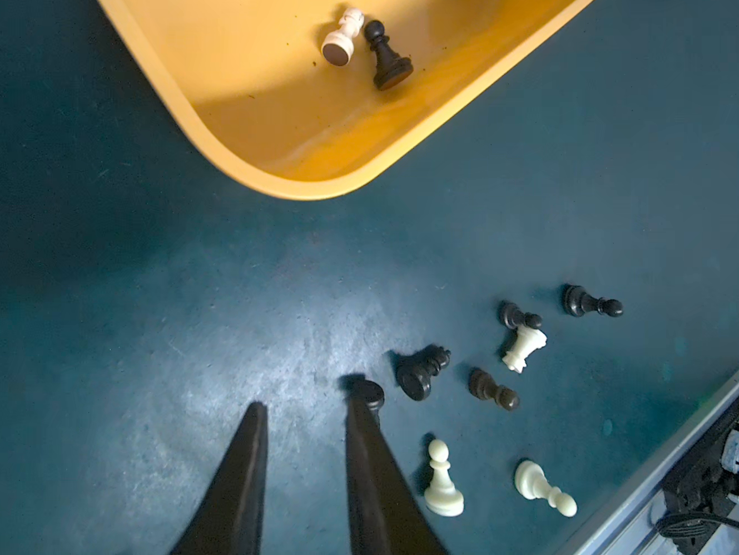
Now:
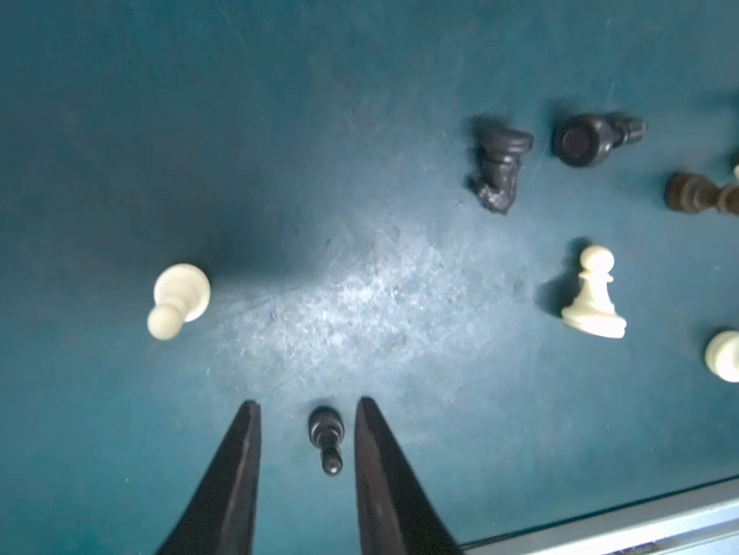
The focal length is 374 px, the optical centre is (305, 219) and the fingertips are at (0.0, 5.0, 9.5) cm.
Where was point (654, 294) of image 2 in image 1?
[477, 454]
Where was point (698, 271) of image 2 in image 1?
[497, 430]
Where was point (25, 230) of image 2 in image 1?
out of view
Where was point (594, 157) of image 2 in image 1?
[423, 394]
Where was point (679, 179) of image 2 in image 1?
[475, 375]
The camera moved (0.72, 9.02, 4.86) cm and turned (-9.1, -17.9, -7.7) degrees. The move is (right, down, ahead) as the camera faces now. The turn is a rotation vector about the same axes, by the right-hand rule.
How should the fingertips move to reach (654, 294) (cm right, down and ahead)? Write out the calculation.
Same point in image 1: (477, 454)
Lens distortion: small, but non-square pixels can throw off triangulation
Estimated depth ≈ 16.6 cm
Right of the camera = (x − centre x) × depth ÷ focal length = (654 − 305) × 16.6 ÷ 374 = 15.5 cm
Down from the camera = (y − centre y) × depth ÷ focal length = (294 − 219) × 16.6 ÷ 374 = 3.3 cm
From the fingertips = (right, down, depth) − fingertips = (15.5, 3.3, 16.6) − (0.0, 5.0, 9.5) = (15.5, -1.7, 7.1) cm
If I closed now, would that point be between the fingertips? no
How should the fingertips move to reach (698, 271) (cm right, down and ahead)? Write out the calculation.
Same point in image 1: (497, 430)
Lens distortion: small, but non-square pixels can throw off triangulation
Estimated depth ≈ 16.5 cm
Right of the camera = (x − centre x) × depth ÷ focal length = (698 − 305) × 16.5 ÷ 374 = 17.3 cm
Down from the camera = (y − centre y) × depth ÷ focal length = (271 − 219) × 16.5 ÷ 374 = 2.3 cm
From the fingertips = (right, down, depth) − fingertips = (17.3, 2.3, 16.5) − (0.0, 5.0, 9.5) = (17.3, -2.7, 7.0) cm
If I closed now, would that point be between the fingertips? no
